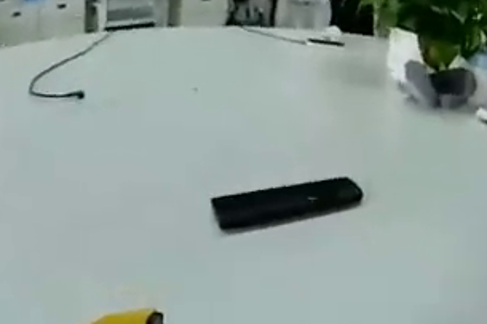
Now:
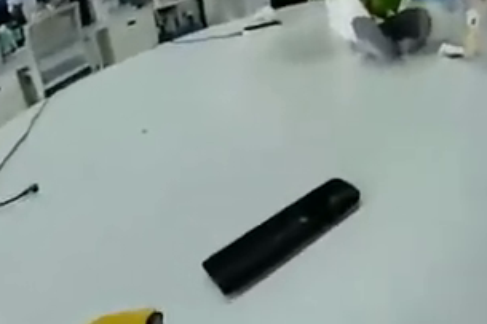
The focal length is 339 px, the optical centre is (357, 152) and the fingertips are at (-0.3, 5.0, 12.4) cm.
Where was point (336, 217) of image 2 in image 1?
[339, 206]
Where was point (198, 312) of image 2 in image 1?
[199, 242]
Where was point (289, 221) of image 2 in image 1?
[297, 195]
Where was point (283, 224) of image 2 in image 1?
[291, 195]
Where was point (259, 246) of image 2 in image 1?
[266, 205]
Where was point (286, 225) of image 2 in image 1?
[294, 197]
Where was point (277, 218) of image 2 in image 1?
[287, 189]
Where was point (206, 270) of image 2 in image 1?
[213, 205]
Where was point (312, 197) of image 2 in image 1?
[321, 184]
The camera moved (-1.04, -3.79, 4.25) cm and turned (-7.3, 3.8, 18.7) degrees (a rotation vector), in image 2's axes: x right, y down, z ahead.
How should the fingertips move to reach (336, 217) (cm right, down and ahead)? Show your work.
Same point in image 1: (339, 206)
Lens distortion: small
Corrected for the turn = (339, 206) rotated by (7.3, -3.8, -18.7) degrees = (328, 170)
Parallax in y = 170 - 217 = -47 px
Pixels from centre = 170 - 152 = 18 px
Depth = (focal length · move down - pixels from centre · move ahead) / parallax = (339 · (-3.79) - 18 · 4.25) / (-47) = (-1284.81 - 76.5) / (-47) = -1361.31 / (-47) = 29.0 cm
Right of the camera ≈ -1.8 cm
Down from the camera ≈ 5.7 cm
From the fingertips = (right, down, depth) - fingertips = (-1.8, 5.7, 29.0) - (-0.3, 5.0, 12.4) = (-1.5, 0.7, 16.6) cm
Between the fingers? no
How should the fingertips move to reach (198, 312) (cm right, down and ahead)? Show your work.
Same point in image 1: (199, 242)
Lens distortion: too large to triangulate
Depth ≈ 21.2 cm
Right of the camera ≈ -11.8 cm
Down from the camera ≈ 11.9 cm
From the fingertips = (right, down, depth) - fingertips = (-11.8, 11.9, 21.2) - (-0.3, 5.0, 12.4) = (-11.5, 6.9, 8.8) cm
Between the fingers? no
